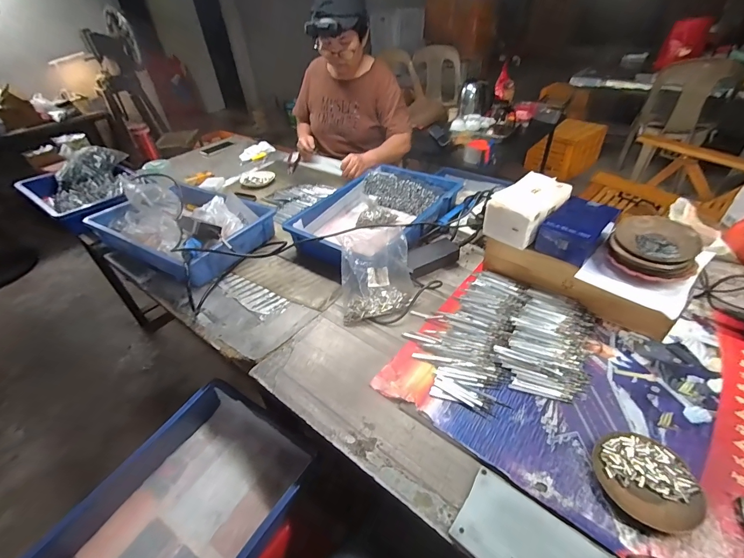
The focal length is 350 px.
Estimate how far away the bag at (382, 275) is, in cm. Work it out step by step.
Opposite edges: (381, 227), (381, 319)
Physical span ~ 18.8 cm
Span in the image = 319 - 227 = 92 px
Depth = focal length * physical span / span in the image = 350 * 18.8 / 92 = 71.5 cm
